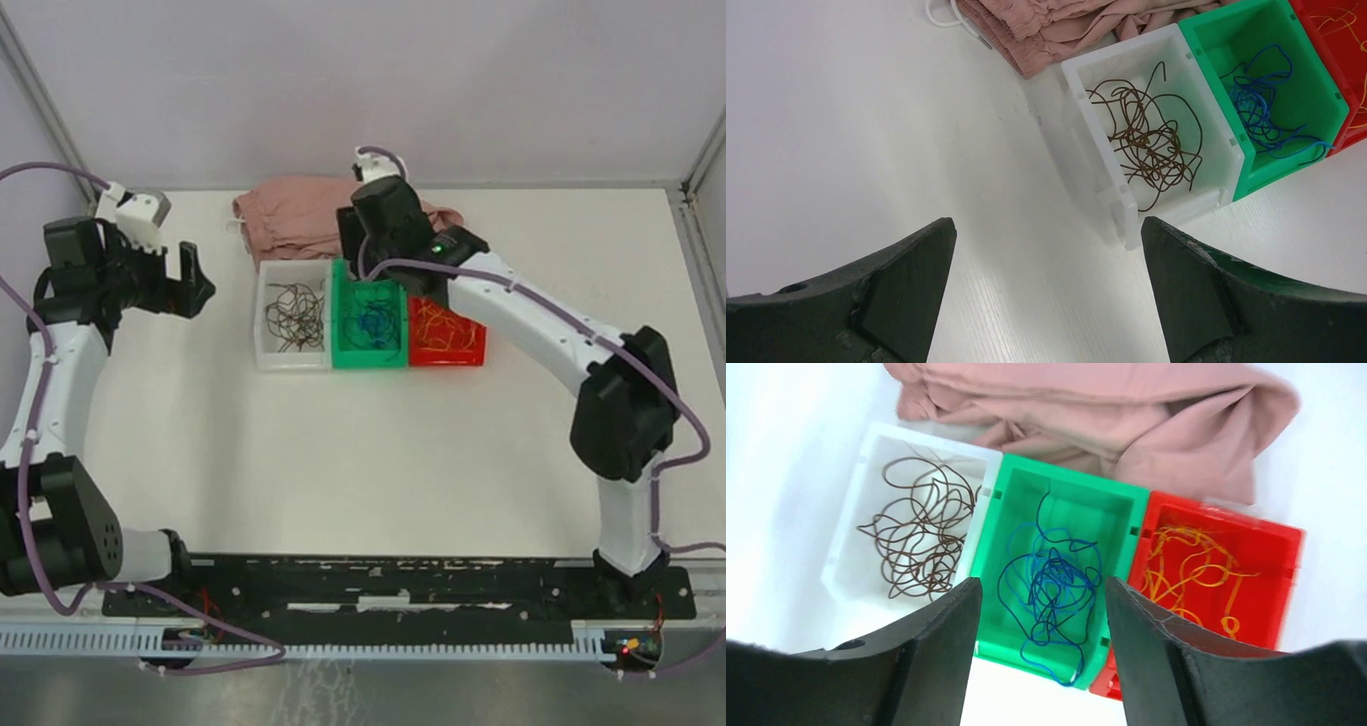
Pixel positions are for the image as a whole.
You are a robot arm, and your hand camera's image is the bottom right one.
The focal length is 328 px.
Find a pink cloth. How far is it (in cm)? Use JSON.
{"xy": [1105, 415], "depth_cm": 28.6}
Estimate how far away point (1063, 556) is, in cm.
33.1
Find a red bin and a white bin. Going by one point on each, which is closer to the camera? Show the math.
Red bin: pixel (1270, 589), depth: about 25.5 cm
White bin: pixel (895, 453), depth: about 29.6 cm
Compare the depths: 25.5 < 29.6
Closer: red bin
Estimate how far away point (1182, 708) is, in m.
0.067
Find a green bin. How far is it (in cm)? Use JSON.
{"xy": [1090, 507], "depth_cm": 33.3}
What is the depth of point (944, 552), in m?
0.328
